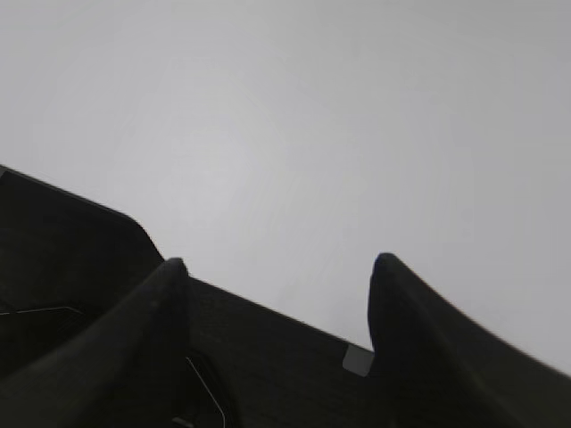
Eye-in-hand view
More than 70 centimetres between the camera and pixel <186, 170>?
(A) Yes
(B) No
B

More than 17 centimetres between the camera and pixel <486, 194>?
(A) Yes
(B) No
A

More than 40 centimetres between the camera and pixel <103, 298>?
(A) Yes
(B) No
A

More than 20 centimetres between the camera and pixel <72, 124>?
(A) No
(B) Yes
B

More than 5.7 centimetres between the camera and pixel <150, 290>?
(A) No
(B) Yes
B

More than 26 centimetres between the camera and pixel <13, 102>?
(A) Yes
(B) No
A

